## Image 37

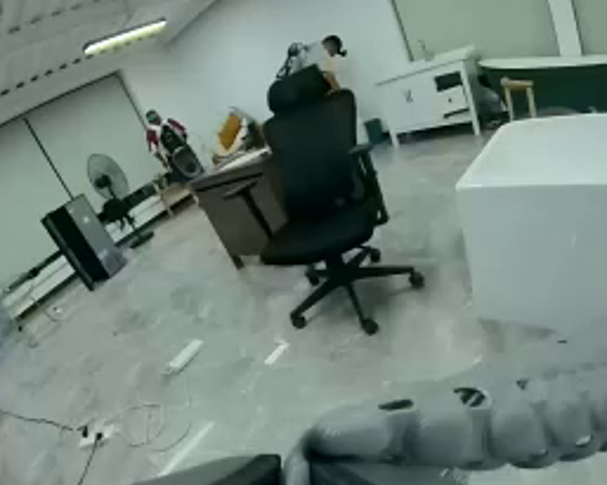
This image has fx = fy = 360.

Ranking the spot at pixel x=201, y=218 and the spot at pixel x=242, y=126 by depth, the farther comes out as the spot at pixel x=242, y=126.
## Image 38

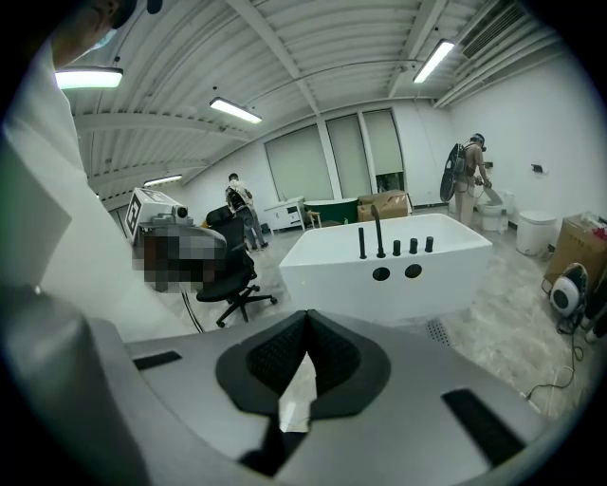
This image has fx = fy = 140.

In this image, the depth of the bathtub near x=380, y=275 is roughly 0.81 meters.
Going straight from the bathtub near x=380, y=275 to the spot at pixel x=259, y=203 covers 4.01 meters.
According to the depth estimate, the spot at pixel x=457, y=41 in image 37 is 3.40 meters from the camera.
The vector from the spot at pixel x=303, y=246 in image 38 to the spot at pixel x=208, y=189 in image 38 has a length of 4.98 meters.
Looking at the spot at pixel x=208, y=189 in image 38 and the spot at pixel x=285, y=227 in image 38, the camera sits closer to the spot at pixel x=285, y=227 in image 38.
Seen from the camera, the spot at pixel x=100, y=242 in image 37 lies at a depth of 3.97 meters.
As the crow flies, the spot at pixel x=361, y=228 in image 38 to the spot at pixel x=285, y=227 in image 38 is 3.10 meters.
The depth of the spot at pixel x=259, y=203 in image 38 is 4.10 meters.
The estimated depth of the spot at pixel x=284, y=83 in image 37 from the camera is 1.82 meters.
